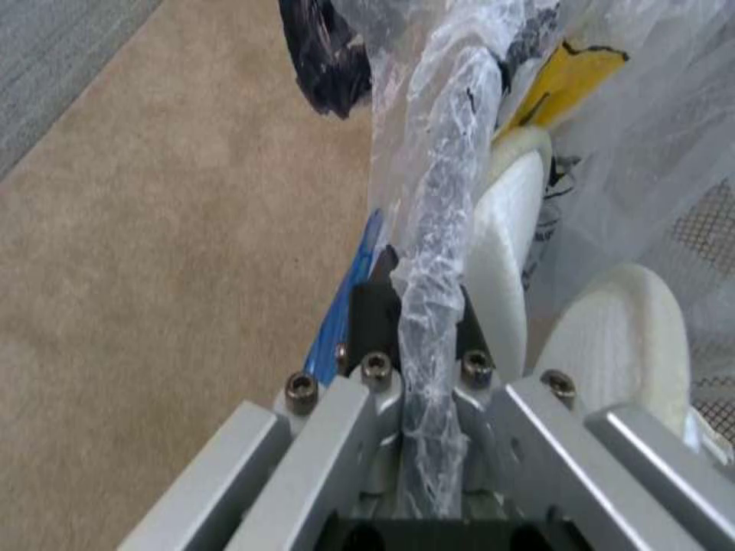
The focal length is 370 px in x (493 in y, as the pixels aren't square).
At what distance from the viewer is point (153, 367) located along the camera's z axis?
407mm

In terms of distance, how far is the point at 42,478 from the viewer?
1.124 ft

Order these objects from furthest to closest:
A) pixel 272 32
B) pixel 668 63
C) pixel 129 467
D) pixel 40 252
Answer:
pixel 272 32 → pixel 40 252 → pixel 129 467 → pixel 668 63

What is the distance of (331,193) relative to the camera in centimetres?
57.4

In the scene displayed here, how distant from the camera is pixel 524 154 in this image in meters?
0.153

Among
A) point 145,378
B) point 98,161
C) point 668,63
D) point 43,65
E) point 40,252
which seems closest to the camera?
point 668,63

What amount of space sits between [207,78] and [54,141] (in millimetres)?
235

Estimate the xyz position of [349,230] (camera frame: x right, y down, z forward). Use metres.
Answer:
(-0.025, -0.052, 0.547)

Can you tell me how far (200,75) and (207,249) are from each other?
294mm

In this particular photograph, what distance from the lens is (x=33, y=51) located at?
1.988ft

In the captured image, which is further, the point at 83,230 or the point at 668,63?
the point at 83,230

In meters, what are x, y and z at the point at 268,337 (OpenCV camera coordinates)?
(-0.118, 0.053, 0.449)

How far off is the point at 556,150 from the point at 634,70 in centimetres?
3.7

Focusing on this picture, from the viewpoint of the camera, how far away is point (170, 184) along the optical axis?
52.5cm

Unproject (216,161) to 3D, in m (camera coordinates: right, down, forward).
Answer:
(-0.226, -0.131, 0.560)

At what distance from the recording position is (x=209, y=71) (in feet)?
2.145

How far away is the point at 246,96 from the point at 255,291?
30.4 centimetres

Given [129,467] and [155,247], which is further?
[155,247]

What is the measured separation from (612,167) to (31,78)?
2.556 ft

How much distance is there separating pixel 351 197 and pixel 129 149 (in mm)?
329

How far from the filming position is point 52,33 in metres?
0.632

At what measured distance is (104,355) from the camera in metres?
0.403
